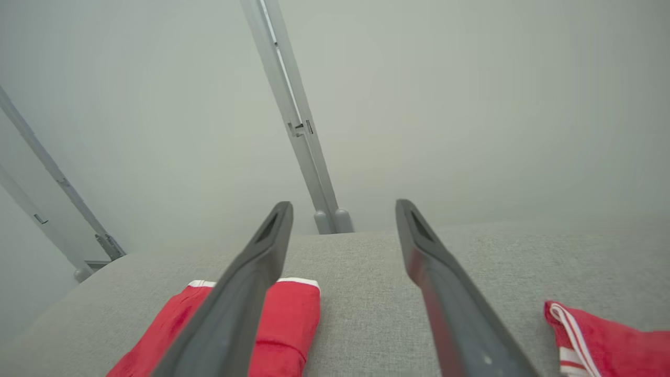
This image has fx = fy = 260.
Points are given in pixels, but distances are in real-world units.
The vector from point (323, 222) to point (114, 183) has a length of 801 mm.
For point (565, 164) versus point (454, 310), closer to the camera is point (454, 310).
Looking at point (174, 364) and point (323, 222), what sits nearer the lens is point (174, 364).
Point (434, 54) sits 500 mm from the camera.
